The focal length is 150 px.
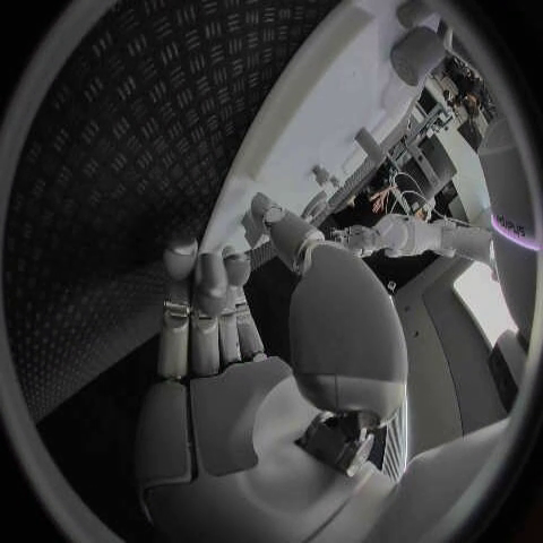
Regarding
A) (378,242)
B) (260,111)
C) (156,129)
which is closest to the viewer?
(156,129)

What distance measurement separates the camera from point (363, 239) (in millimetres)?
386

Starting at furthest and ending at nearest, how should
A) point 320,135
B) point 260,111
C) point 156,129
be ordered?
point 320,135, point 260,111, point 156,129

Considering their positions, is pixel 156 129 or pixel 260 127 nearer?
pixel 156 129

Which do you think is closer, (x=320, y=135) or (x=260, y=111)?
(x=260, y=111)

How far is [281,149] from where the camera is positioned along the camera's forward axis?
0.256 feet

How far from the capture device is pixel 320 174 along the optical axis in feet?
0.41

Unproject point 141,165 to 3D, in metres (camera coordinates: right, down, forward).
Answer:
(-0.055, -0.037, 0.047)

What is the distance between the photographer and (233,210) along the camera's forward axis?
11.9 cm

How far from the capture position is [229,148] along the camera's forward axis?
0.252 feet

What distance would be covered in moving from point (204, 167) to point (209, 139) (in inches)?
0.59

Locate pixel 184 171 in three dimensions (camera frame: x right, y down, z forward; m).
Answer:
(-0.044, -0.043, 0.067)

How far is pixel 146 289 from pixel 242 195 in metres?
0.11

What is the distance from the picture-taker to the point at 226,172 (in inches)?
3.56

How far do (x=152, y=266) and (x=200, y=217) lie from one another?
5.0cm

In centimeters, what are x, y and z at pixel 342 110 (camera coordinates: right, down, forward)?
(5.3, -9.1, 7.7)

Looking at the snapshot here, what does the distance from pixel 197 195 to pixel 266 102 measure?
0.06 m

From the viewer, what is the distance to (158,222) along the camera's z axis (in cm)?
7.7

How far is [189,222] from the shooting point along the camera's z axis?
10.0 cm

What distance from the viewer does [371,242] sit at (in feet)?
1.24

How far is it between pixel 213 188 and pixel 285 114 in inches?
2.30

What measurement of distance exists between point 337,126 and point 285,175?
0.06 metres
